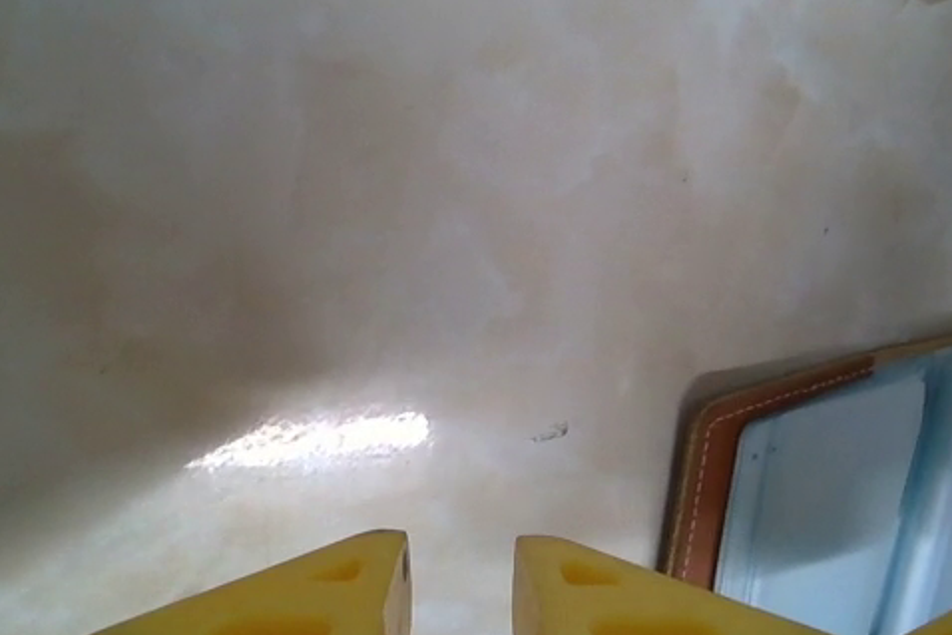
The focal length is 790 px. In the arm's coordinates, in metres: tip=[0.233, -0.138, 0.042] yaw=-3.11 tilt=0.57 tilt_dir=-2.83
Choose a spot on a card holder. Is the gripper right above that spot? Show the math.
Card holder: at (889, 488)
Going straight down, the gripper lands at: (356, 458)
Offset right in the picture ~ 0.129 m
Offset up in the picture ~ -0.041 m
Picture right, in the arm's axes = (cos(yaw), sin(yaw)) = (cos(-3.11), sin(-3.11)) = (-1.000, -0.032)
Picture up, in the arm's axes = (-sin(yaw), cos(yaw)) = (0.032, -1.000)
Move = offset right * picture right + offset up * picture up = 0.129 * (-1.000, -0.032) + (-0.041) * (0.032, -1.000) = (-0.130, 0.037) m
New position = tip + move = (0.233, -0.138) + (-0.130, 0.037) = (0.103, -0.101) m
Distance to move = sqrt((-0.130)**2 + 0.037**2) = 0.135 m
Lined up (within 0.02 m)? 0.135 >= 0.02, so no
